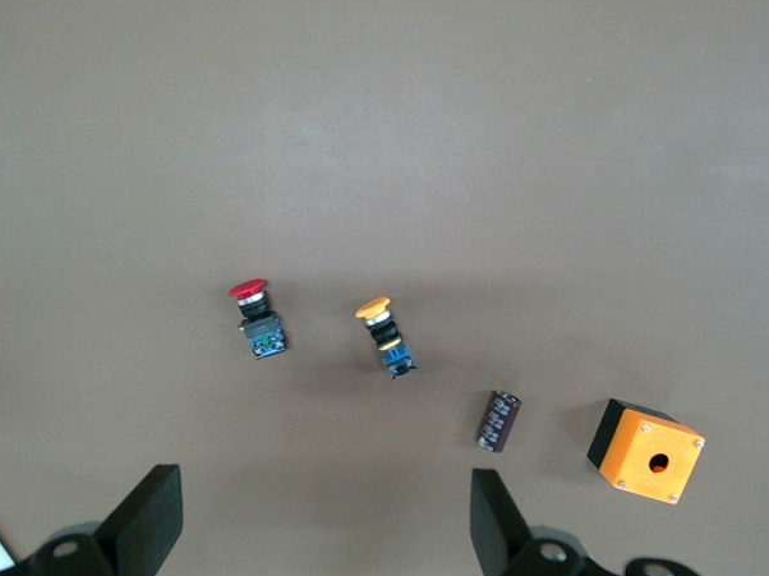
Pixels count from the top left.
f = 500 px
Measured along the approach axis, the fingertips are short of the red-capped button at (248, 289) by 0.340 meters.
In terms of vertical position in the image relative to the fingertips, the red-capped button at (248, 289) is further up.
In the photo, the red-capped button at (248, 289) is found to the left of the gripper.
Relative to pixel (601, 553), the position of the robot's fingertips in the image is higher.
